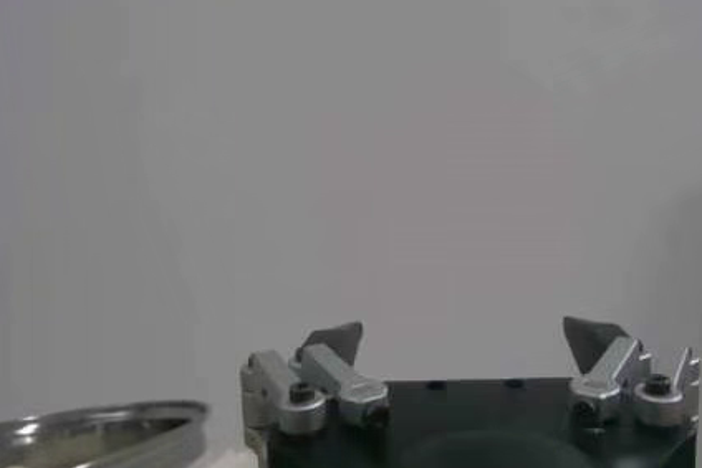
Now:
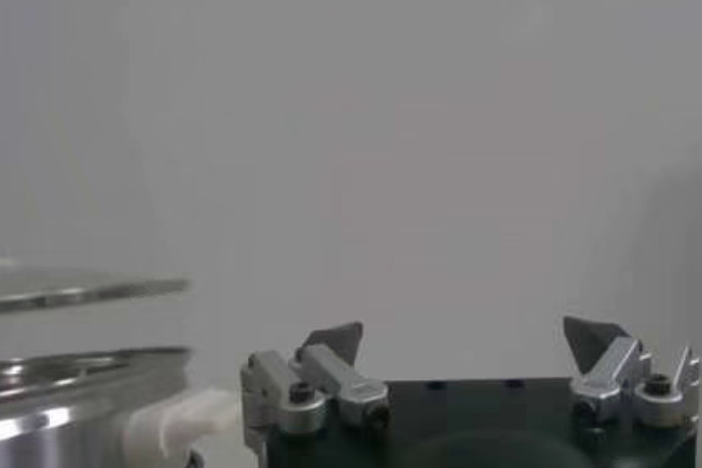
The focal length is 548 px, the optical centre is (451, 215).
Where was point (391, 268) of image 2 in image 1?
[412, 298]
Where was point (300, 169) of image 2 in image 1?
[316, 201]
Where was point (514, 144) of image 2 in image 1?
[532, 165]
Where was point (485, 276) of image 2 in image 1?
[510, 303]
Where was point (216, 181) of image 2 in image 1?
[231, 217]
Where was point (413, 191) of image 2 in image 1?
[431, 217]
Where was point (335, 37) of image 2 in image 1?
[345, 65]
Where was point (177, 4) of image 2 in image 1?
[186, 40]
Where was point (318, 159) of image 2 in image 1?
[334, 190]
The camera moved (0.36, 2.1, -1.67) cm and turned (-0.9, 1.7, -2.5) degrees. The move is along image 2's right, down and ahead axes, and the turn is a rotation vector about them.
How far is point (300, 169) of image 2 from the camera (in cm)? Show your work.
Same point in image 1: (316, 201)
Lens distortion: small
With the camera's turn undone = (316, 201) rotated by (0.9, -1.7, 2.5) degrees = (299, 186)
Parallax in y = 186 - 169 = 17 px
Pixels from centre = 186 - 215 = -29 px
Depth = (focal length * move down - pixels from centre * move ahead) / parallax = (548 * 2.1 - (-29) * (-1.67)) / 17 = (1150.8 - 48.43) / 17 = 1102.37 / 17 = 64.8 cm
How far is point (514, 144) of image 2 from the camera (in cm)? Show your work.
Same point in image 1: (532, 165)
Lens distortion: small
With the camera's turn undone = (532, 165) rotated by (0.9, -1.7, 2.5) degrees = (518, 160)
Parallax in y = 160 - 144 = 16 px
Pixels from centre = 160 - 215 = -55 px
Depth = (focal length * move down - pixels from centre * move ahead) / parallax = (548 * 2.1 - (-55) * (-1.67)) / 16 = (1150.8 - 91.85) / 16 = 1058.95 / 16 = 66.2 cm
